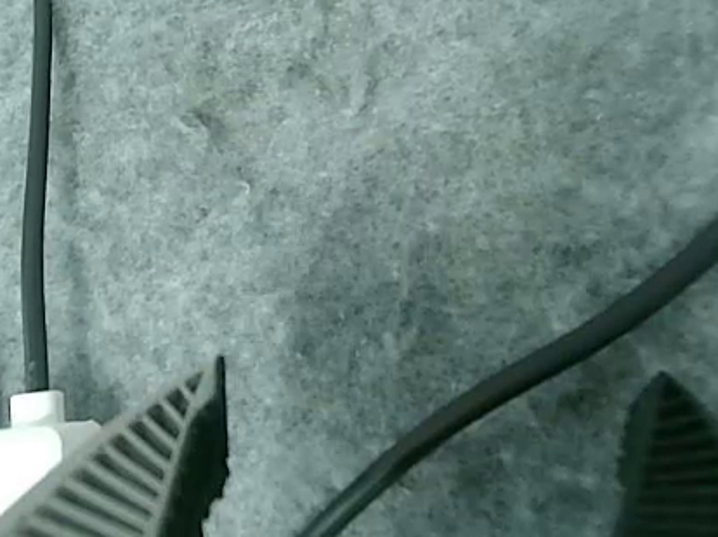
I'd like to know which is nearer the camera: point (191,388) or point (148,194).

point (191,388)

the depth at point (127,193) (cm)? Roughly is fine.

16 centimeters

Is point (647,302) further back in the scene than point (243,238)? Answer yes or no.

no

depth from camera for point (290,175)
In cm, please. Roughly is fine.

15 centimeters

